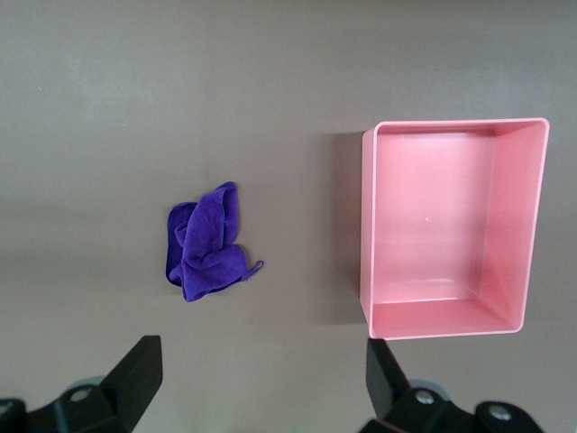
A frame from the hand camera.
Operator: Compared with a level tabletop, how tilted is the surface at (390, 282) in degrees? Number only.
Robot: 1
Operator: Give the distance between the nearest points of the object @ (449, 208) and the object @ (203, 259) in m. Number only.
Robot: 0.161
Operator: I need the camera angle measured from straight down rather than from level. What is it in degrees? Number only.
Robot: 12
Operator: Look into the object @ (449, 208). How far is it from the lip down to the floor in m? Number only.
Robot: 0.097
